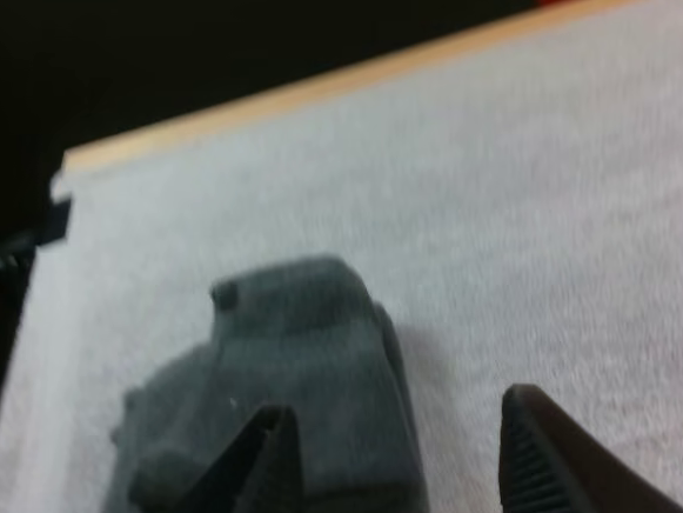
(1) Which is the far one, pixel (116, 257) or pixel (47, 154)?
Solution: Pixel (47, 154).
(2) what is distance of pixel (481, 468) to the camera
Solution: Around 33.3 centimeters.
(3) Tell me which of pixel (615, 26) and pixel (99, 107) is more distant from the lens.
Solution: Pixel (99, 107).
(4) How much is the distance from pixel (99, 107) to pixel (183, 57)?
Solution: Around 11.0 centimeters.
(5) Tell me how far into the scene pixel (75, 38) sits, measured from the camera.
Solution: Around 77.4 centimeters.
(6) Can you measure pixel (481, 468) to pixel (75, 38)?
Solution: Around 64.9 centimeters.
(7) Would you say pixel (183, 57) sits under 100 centimeters away from the camera? Write 1 for yes and 0 for no.
Solution: 1
